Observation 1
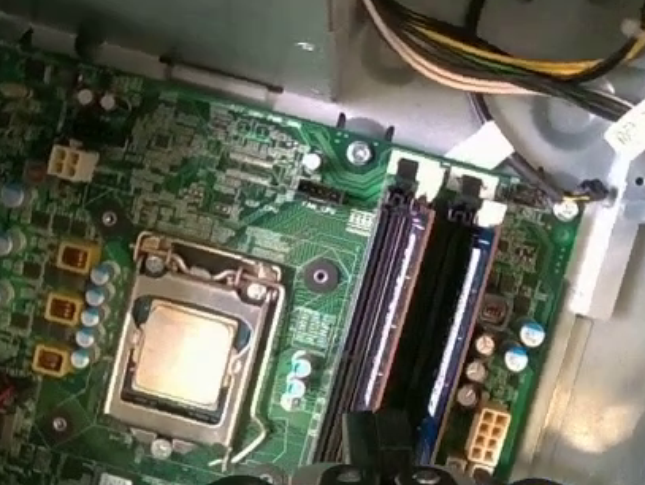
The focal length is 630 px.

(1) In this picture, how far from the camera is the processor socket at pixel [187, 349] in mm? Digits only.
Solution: 211
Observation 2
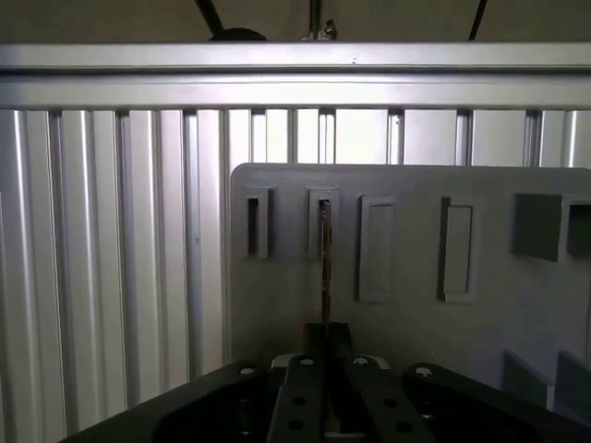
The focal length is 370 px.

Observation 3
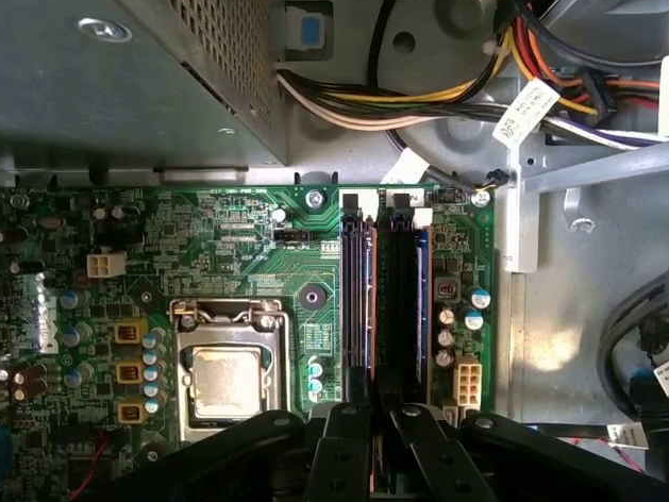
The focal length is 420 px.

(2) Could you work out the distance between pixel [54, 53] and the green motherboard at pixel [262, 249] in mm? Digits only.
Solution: 127
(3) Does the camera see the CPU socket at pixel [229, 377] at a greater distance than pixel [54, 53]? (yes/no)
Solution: Yes
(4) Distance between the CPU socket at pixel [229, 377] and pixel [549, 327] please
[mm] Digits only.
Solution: 153
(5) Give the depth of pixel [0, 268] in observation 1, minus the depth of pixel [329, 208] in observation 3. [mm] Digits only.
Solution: 32
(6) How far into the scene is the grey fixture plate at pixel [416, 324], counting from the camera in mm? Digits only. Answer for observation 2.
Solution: 211
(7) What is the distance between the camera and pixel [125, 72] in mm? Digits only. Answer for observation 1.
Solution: 210
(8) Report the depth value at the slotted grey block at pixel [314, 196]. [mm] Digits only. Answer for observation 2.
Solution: 200
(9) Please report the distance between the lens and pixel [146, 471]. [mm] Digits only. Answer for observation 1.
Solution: 220
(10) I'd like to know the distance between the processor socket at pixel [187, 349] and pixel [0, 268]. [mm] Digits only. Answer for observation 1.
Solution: 72
